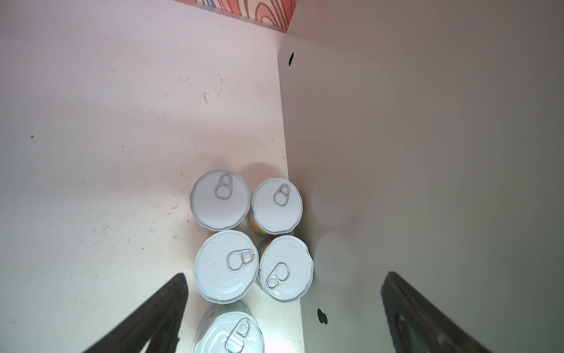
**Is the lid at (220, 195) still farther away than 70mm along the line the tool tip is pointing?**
yep

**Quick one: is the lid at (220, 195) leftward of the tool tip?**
yep

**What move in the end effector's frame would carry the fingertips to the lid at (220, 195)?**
79mm to the left; 50mm down; 156mm forward

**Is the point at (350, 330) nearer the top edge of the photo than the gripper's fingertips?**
nope

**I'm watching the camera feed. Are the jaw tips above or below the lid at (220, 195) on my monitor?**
below

